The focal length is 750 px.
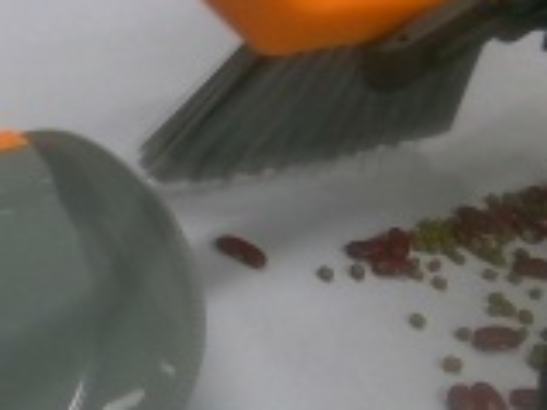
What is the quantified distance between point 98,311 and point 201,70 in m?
0.164

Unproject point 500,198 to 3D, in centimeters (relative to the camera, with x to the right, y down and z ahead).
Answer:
(9.0, -0.2, 32.8)

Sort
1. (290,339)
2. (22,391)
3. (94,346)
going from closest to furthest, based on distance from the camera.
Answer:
(22,391) → (94,346) → (290,339)

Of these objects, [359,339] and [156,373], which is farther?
[359,339]

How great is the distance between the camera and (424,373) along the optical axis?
0.233 metres

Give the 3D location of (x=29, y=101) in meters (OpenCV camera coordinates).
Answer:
(-0.095, -0.041, 0.283)

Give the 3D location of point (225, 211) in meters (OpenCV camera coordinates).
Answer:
(-0.018, 0.003, 0.266)

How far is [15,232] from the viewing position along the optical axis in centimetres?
21.9

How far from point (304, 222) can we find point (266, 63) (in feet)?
0.206

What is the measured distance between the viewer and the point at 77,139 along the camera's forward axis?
0.776 feet

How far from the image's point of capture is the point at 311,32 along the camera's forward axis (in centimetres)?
22.1

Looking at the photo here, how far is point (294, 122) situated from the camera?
0.264m

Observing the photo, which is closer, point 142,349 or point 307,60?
point 142,349

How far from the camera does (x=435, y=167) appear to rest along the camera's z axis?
0.333 metres

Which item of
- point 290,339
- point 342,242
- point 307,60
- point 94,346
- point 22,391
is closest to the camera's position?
point 22,391

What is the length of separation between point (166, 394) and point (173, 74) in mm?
176

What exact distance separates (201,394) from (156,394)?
13mm

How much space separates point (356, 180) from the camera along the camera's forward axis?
30.7 cm

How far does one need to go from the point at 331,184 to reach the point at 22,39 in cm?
14.8

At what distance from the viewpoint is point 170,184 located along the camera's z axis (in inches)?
10.53

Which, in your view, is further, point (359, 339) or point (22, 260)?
point (359, 339)

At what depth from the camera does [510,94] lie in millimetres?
417

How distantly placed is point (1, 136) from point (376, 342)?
0.475 feet
